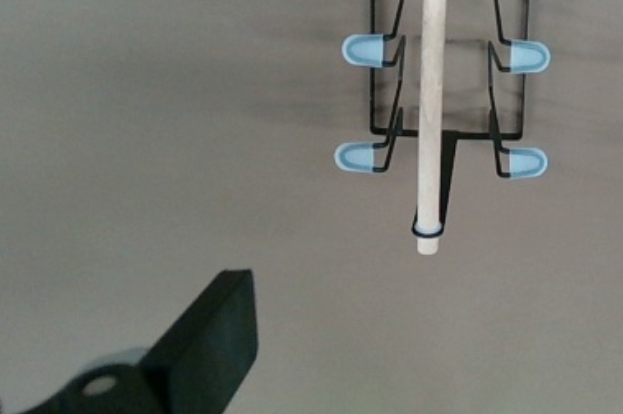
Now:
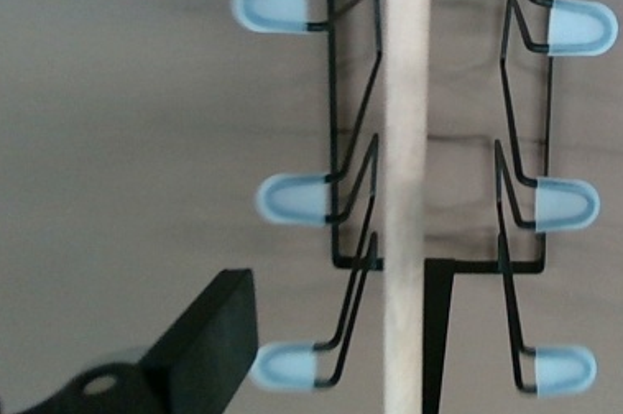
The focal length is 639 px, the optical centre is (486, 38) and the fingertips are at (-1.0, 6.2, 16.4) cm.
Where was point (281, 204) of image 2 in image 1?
[357, 52]
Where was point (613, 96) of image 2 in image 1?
[573, 11]
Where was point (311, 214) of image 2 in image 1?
[375, 58]
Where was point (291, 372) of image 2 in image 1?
[360, 161]
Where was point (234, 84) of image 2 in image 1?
[302, 1]
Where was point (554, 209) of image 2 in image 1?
[521, 60]
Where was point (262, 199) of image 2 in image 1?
[344, 51]
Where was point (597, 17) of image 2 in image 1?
out of view
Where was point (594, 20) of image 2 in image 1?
out of view
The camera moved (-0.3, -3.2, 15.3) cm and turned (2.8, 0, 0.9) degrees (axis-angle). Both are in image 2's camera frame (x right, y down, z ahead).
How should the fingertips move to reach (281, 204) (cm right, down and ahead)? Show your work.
Match in image 1: (357, 52)
Lens distortion: small
With the camera's turn undone = (357, 52) rotated by (-2.8, 0, -0.9) degrees = (357, 85)
Parallax in y = 85 - 204 = -119 px
Pixels from centre = 85 - 38 = 47 px
Depth = (focal length * move down - pixels from centre * move ahead) / parallax = (639 * (-3.2) - 47 * 15.3) / (-119) = (-2044.8 - 719.1) / (-119) = -2763.9 / (-119) = 23.2 cm
Right of the camera = (x - centre x) * depth / focal length = (281 - 486) * 23.2 / 639 = -7.4 cm
Down from the camera = (y - centre y) * depth / focal length = (204 - 38) * 23.2 / 639 = 6.0 cm
From the fingertips = (right, down, depth) - fingertips = (-7.4, 6.0, 23.2) - (-1.0, 6.2, 16.4) = (-6.4, -0.2, 6.8) cm
Would the fingertips close on that exact spot? no
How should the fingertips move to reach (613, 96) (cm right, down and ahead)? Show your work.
Match in image 1: (573, 11)
Lens distortion: small
With the camera's turn undone = (573, 11) rotated by (-2.8, 0, -0.9) degrees = (573, 41)
Parallax in y = 41 - 96 = -55 px
Pixels from centre = 41 - 38 = 3 px
Depth = (focal length * move down - pixels from centre * move ahead) / parallax = (639 * (-3.2) - 3 * 15.3) / (-55) = (-2044.8 - 45.9) / (-55) = -2090.7 / (-55) = 38.0 cm
Right of the camera = (x - centre x) * depth / focal length = (613 - 486) * 38.0 / 639 = 7.6 cm
Down from the camera = (y - centre y) * depth / focal length = (96 - 38) * 38.0 / 639 = 3.4 cm
From the fingertips = (right, down, depth) - fingertips = (7.6, 3.4, 38.0) - (-1.0, 6.2, 16.4) = (8.6, -2.8, 21.6) cm
Would the fingertips close on that exact spot? no
